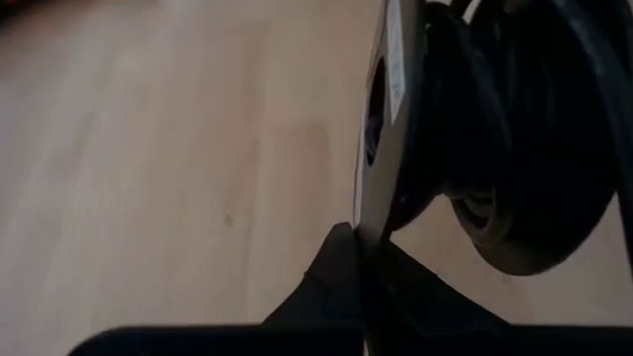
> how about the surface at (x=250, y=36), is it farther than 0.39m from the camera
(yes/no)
no
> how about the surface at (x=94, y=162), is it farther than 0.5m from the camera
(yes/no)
no
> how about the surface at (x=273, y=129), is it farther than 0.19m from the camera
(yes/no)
yes
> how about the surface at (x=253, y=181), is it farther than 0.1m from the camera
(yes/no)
yes
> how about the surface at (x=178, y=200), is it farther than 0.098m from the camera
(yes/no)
yes
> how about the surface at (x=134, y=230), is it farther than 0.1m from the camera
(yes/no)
yes
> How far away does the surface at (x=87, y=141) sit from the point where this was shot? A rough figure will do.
about 0.28m
